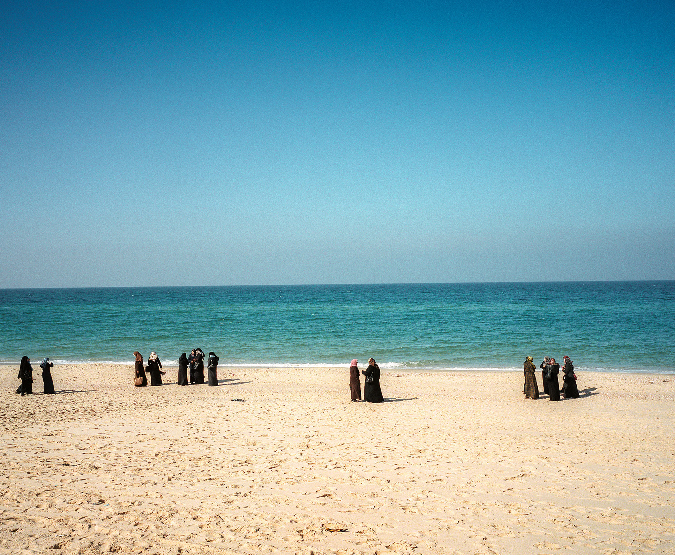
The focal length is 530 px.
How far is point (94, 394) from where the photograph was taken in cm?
1918

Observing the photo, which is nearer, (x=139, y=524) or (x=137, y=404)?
(x=139, y=524)

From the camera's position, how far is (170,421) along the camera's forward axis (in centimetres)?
1383

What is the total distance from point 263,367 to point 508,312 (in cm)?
4418

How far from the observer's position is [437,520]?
715 centimetres

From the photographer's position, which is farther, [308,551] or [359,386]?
[359,386]

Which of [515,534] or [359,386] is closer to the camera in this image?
[515,534]

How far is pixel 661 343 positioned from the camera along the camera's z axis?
1345 inches

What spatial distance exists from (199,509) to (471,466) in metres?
4.79

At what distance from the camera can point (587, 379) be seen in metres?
22.2

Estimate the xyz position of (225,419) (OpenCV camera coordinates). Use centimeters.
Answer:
(-294, 375, 1404)

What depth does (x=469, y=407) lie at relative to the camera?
16027 millimetres

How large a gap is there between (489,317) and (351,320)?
15.4 meters

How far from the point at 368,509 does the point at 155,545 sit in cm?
285

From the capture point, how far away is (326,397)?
59.4ft

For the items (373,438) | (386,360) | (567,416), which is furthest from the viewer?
(386,360)

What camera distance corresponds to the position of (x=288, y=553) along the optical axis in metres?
6.24

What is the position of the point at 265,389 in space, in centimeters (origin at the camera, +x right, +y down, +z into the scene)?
(-271, 426, 2017)

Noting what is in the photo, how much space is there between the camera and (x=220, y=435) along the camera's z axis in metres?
12.0

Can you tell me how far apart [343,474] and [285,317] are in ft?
176

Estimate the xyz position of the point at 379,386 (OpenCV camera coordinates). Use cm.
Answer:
(140, 362, 1755)

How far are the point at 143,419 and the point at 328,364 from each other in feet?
49.7

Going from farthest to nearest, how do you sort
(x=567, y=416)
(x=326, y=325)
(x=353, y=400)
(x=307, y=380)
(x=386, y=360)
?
(x=326, y=325), (x=386, y=360), (x=307, y=380), (x=353, y=400), (x=567, y=416)
